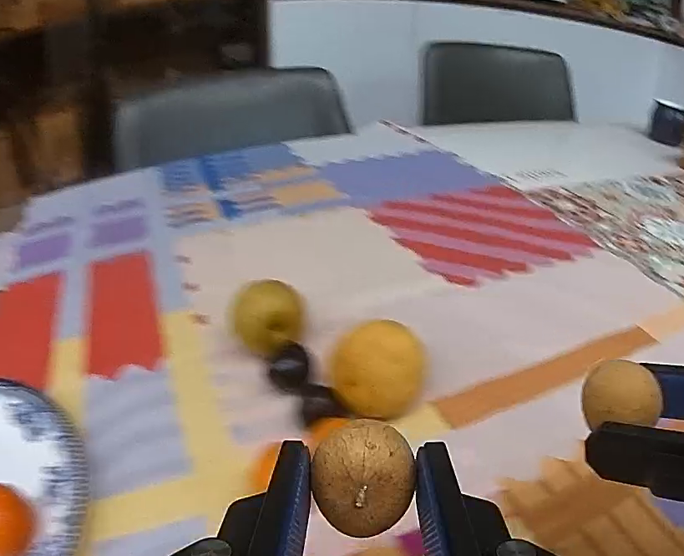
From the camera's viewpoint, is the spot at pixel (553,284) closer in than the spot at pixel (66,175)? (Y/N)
Y.
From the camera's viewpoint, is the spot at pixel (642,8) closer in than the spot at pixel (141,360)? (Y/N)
N.
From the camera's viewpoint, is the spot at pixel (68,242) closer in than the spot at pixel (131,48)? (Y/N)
Y.
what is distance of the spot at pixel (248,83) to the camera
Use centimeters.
74.2
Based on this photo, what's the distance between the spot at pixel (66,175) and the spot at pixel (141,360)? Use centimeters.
114.7
